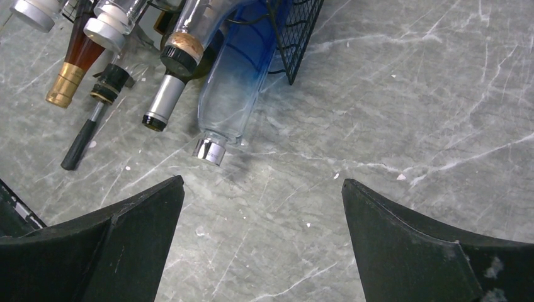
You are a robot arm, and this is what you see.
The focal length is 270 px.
Which one, the bottle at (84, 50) or the rack at (293, 36), is farther from the gripper's fingertips?
(A) the rack (B) the bottle
B

From what you can see on screen, is the bottle up or down from the black handle?
(A) down (B) up
B

Which side of the black handle are the jaws on in the picture, left or right?
(A) left (B) right
B

